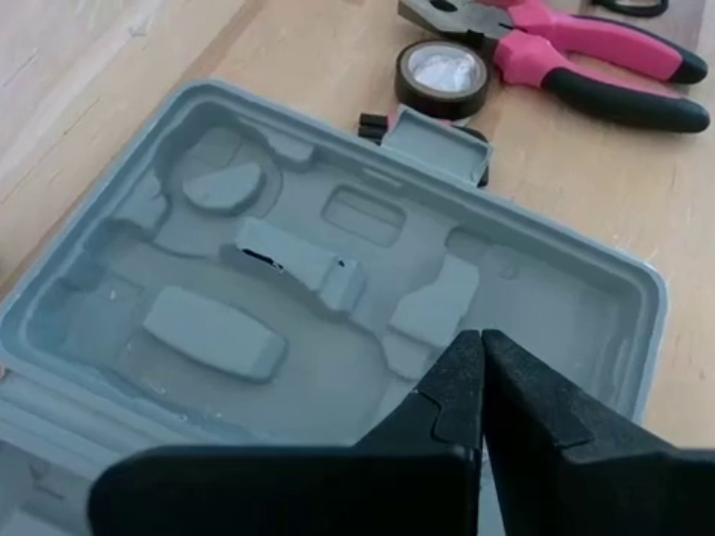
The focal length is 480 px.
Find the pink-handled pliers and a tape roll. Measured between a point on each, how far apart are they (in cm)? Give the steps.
Pink-handled pliers: at (520, 34), depth ≈ 23.4 cm
Tape roll: at (441, 84), depth ≈ 22.5 cm
Difference across the image ≈ 4.8 cm
Depth difference = 23.4 - 22.5 = 0.9 cm
Total distance = sqrt(difference across the image^2 + depth difference^2) = sqrt(4.8^2 + 0.9^2) = 4.9 cm
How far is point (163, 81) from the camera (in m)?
0.219
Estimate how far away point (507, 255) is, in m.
0.203
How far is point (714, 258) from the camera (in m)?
0.219
